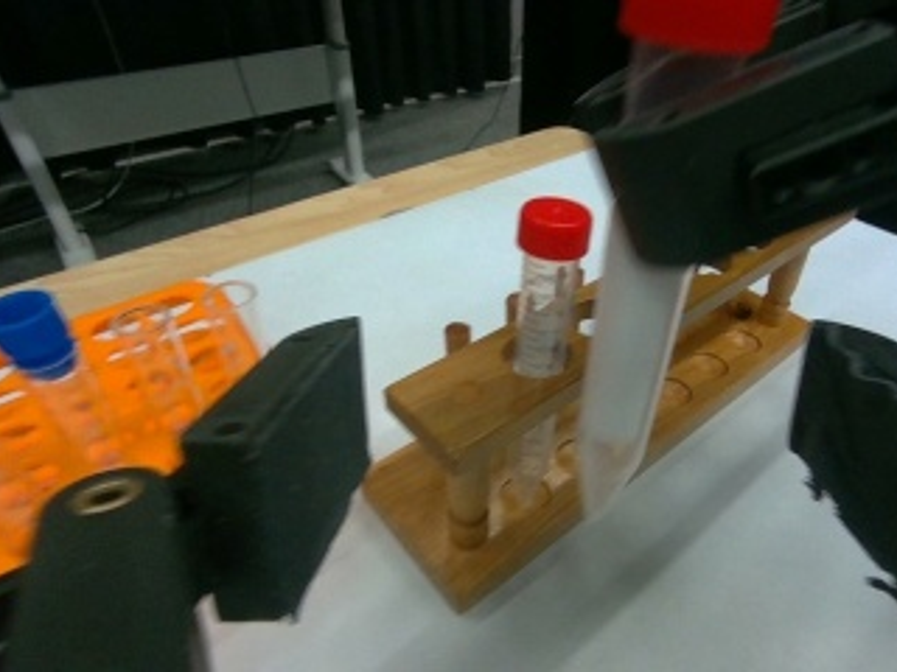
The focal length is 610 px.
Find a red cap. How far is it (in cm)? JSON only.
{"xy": [556, 217], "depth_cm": 16.8}
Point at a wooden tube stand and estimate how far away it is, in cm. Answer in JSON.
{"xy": [463, 401], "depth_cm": 17.6}
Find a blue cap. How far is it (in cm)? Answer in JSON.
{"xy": [23, 320], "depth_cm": 14.6}
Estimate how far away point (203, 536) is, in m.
0.066
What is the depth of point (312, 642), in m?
0.204
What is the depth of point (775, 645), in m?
0.210
